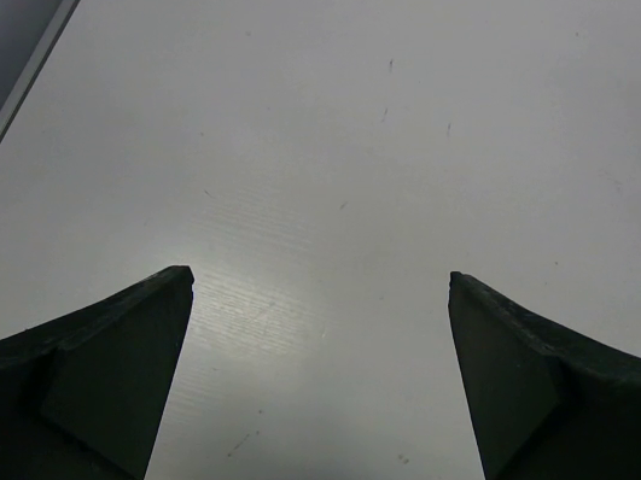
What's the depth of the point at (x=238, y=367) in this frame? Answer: around 0.372 meters
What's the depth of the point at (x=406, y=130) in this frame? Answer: around 0.442 meters
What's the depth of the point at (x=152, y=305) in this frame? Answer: around 0.121 meters
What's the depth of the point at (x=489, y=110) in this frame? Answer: around 0.460 meters
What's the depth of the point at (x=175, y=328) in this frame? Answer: around 0.139 meters
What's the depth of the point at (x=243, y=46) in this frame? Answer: around 0.444 meters
